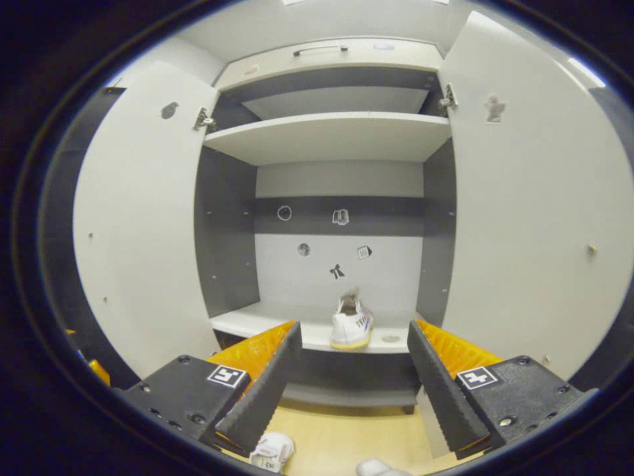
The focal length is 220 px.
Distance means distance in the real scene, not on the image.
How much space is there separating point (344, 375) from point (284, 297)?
0.316 m

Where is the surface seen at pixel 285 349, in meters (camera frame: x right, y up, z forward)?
(-0.022, -0.075, 0.110)

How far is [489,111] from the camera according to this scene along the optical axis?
5.63 inches

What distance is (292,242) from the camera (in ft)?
1.971

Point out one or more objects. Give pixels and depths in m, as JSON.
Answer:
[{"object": "shelved shoe", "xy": [352, 322], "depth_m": 0.309}]

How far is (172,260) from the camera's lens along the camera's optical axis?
318 mm

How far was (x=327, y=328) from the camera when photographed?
41.6cm

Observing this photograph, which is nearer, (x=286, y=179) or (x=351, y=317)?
(x=351, y=317)

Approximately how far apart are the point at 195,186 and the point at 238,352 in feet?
1.285

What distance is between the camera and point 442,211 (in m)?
0.367

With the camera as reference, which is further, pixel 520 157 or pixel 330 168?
pixel 330 168

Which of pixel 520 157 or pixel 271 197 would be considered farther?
pixel 271 197

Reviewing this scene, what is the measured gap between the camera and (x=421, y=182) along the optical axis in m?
0.499

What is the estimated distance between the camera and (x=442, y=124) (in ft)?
0.869

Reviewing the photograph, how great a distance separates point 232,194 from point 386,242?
42.9 cm

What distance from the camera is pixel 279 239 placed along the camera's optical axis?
2.001 feet

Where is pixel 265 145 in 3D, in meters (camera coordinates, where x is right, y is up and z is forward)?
(-0.126, 0.236, 0.434)

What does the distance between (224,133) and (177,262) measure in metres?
0.290
